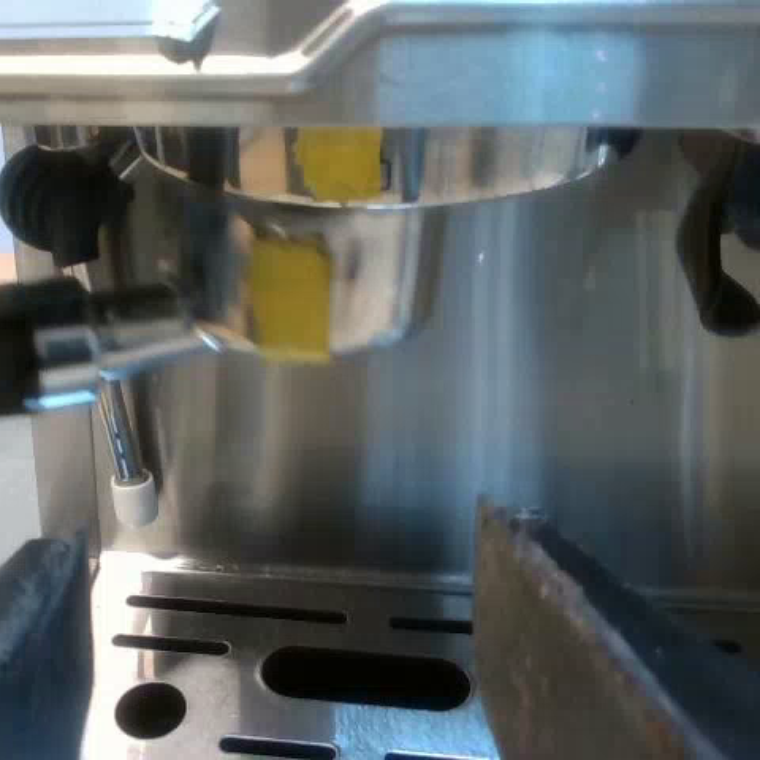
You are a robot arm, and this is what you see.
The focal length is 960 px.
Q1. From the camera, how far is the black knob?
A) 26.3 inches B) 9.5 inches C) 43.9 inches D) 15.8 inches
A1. B) 9.5 inches

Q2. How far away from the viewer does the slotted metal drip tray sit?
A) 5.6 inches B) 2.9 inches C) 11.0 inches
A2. C) 11.0 inches

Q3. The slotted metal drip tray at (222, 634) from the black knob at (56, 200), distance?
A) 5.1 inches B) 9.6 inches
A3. A) 5.1 inches

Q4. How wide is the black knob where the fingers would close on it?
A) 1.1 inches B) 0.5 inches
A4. A) 1.1 inches

